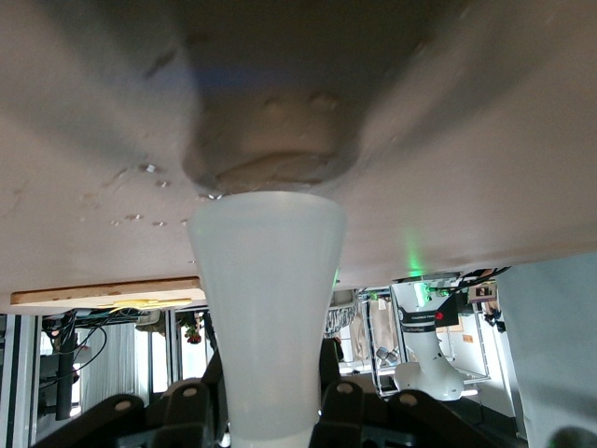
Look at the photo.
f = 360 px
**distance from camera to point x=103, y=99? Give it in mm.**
93 millimetres.

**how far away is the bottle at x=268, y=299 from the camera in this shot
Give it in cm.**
12.5 centimetres.

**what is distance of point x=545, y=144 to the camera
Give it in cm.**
15.4 centimetres.

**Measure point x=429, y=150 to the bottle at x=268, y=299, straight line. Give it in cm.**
8.8 centimetres.

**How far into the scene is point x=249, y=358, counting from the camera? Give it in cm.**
12.5 centimetres.

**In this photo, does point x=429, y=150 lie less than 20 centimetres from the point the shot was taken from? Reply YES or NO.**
YES.

